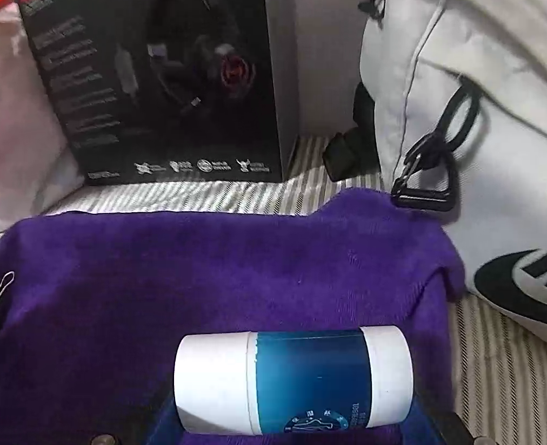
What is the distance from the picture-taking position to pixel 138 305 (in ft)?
0.64

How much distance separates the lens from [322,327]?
0.547 feet

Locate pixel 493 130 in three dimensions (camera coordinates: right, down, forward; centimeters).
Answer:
(9.3, -4.5, 11.8)

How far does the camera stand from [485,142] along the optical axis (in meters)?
0.12

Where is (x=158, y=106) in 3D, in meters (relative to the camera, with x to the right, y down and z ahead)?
(-0.090, -0.095, 0.243)

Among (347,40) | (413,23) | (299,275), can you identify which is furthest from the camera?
(347,40)

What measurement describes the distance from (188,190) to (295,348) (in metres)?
0.22

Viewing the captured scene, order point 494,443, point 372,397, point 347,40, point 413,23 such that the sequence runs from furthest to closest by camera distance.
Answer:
point 347,40 > point 413,23 > point 372,397 > point 494,443

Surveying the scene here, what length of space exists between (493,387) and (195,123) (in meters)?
0.27

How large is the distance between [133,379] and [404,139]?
0.19 m

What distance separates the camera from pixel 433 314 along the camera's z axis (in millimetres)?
135

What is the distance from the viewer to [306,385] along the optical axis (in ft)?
0.29

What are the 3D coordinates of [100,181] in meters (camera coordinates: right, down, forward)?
(-0.177, -0.050, 0.311)

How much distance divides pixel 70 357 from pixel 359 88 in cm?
31.5

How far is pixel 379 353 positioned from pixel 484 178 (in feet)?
0.30

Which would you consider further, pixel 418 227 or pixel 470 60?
pixel 418 227

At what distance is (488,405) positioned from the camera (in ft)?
0.42

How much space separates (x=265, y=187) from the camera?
0.911 feet

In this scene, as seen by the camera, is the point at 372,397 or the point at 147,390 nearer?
the point at 372,397

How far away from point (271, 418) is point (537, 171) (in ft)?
0.47

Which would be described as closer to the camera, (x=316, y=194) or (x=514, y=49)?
(x=514, y=49)

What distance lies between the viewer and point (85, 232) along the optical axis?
8.54 inches

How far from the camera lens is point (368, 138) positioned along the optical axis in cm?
26.8
